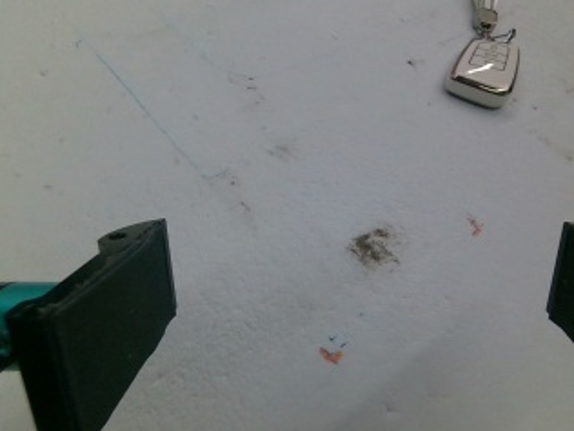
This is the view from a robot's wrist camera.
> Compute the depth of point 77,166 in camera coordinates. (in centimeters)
about 20.4 cm
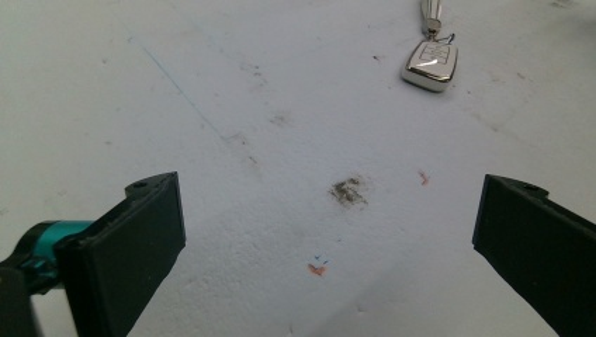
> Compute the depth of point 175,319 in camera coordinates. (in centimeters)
about 13.9 cm
